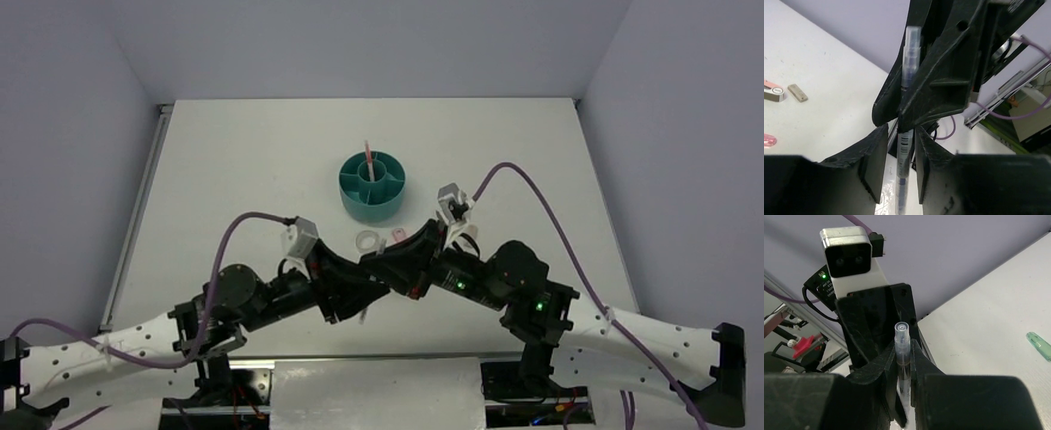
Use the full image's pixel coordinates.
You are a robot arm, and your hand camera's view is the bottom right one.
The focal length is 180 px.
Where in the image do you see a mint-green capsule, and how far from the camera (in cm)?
[1038,345], 40.2 cm

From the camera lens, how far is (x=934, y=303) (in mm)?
804

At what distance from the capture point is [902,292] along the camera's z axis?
0.598 ft

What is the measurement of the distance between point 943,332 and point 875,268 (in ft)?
1.567

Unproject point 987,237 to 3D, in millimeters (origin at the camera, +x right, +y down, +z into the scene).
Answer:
(305, -340, 704)

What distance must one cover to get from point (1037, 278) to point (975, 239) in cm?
28.0

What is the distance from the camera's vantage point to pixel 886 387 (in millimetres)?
84

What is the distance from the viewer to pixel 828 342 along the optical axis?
117.5cm

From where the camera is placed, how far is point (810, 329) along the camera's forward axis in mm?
1272

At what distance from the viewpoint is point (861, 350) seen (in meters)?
0.157

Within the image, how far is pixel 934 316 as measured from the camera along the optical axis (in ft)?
2.375

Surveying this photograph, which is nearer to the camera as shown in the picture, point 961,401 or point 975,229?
point 961,401

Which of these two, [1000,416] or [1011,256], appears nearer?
[1000,416]

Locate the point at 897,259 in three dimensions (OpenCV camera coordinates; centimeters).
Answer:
(-5.2, -23.8, 67.2)

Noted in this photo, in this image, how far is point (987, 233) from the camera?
0.695 m

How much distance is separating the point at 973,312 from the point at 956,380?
0.618m

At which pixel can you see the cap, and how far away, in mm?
(902,333), 112 mm

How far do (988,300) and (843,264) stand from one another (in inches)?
21.88

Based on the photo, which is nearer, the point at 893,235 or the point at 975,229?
the point at 893,235
